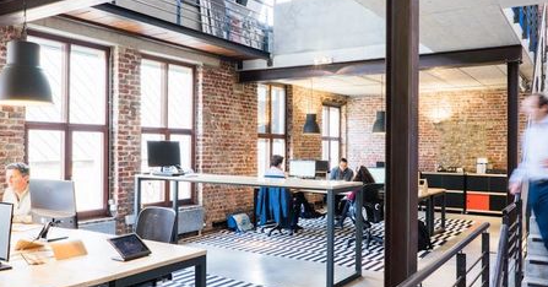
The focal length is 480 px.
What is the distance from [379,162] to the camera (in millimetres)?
11205

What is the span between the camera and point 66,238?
3.52 m

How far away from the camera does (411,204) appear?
238 centimetres

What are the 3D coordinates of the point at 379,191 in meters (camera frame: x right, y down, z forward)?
(1.50, 0.70, 7.00)

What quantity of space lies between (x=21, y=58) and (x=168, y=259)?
1.64m

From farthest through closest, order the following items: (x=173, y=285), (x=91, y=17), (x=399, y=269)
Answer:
(x=91, y=17) > (x=173, y=285) > (x=399, y=269)

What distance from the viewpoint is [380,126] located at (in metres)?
10.1

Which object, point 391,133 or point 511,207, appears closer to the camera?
point 391,133

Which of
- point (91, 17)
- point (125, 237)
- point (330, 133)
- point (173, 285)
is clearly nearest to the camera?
point (125, 237)

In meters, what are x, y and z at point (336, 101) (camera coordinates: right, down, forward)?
(1.54, -1.05, 12.15)

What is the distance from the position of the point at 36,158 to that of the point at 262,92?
4.98m

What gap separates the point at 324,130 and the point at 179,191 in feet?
17.4

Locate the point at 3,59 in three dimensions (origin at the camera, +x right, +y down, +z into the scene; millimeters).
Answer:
(-3014, -934, 5267)

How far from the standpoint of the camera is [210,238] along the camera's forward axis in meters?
7.47

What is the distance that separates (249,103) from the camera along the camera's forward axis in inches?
353

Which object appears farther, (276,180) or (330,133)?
(330,133)

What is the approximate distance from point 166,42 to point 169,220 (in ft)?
12.9

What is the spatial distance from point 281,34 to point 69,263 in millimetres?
6180

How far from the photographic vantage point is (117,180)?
256 inches

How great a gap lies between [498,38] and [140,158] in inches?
195

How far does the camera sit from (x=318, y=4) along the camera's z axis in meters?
7.98

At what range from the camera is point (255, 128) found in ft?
30.1

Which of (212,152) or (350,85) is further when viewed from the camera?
(350,85)
